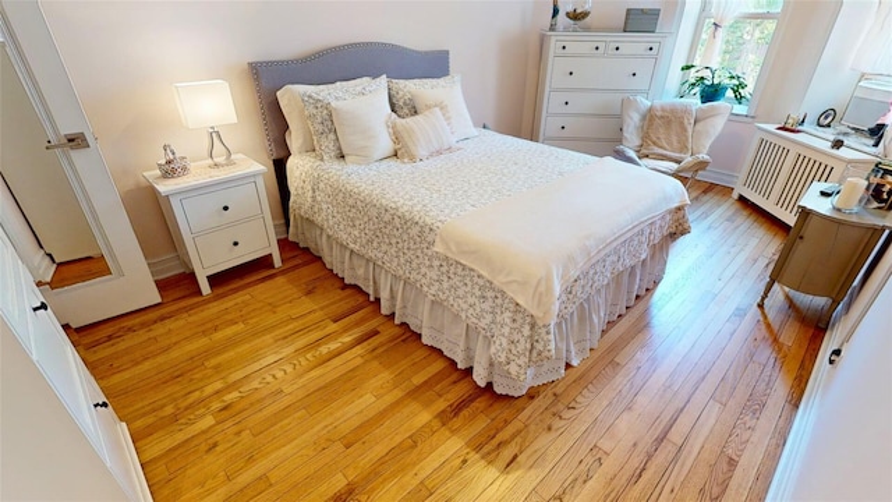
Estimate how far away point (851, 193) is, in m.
1.957
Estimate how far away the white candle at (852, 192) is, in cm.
194.5
